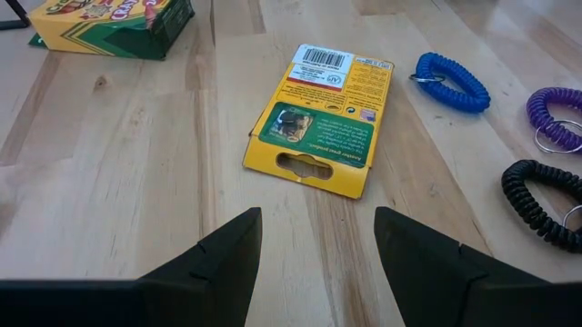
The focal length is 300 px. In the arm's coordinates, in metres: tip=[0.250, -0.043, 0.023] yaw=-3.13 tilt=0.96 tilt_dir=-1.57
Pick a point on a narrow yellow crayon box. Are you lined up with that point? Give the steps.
Narrow yellow crayon box: at (316, 128)
Going straight down, the gripper lands at: (314, 251)
Offset right in the picture ≈ 0.003 m
Offset up in the picture ≈ 0.070 m
Picture right, in the arm's axes = (cos(yaw), sin(yaw)) = (cos(-3.13), sin(-3.13)) = (-1.000, -0.012)
Picture up, in the arm's axes = (-sin(yaw), cos(yaw)) = (0.012, -1.000)
Move = offset right × picture right + offset up × picture up = 0.003 × (-1.000, -0.012) + 0.070 × (0.012, -1.000) = (-0.002, -0.070) m
Target = tip + move = (0.250, -0.043) + (-0.002, -0.070) = (0.248, -0.113) m
Distance to move = √((-0.002)² + (-0.070)²) = 0.070 m
Lined up (within 0.02 m)? 0.070 ≥ 0.02, so no
